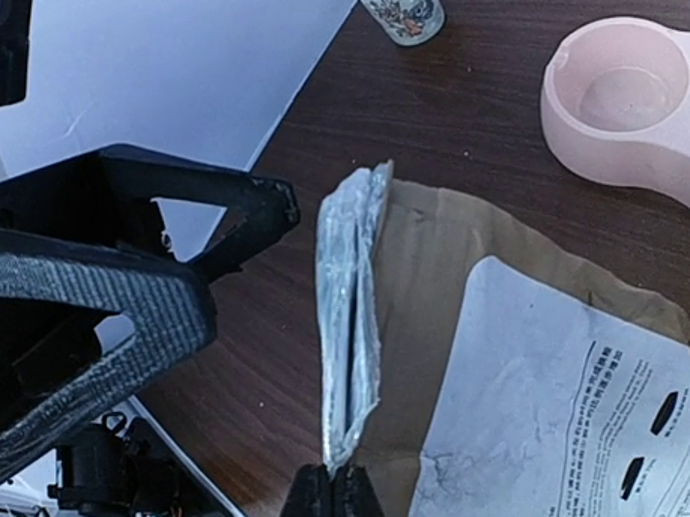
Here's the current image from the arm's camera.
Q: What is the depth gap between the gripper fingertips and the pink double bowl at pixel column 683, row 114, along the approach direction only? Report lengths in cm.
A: 26.4 centimeters
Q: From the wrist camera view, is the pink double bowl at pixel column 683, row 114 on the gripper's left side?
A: No
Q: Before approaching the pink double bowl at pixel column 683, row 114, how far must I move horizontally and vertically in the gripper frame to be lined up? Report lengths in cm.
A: Right: 27.4 centimeters, then up: 2.7 centimeters
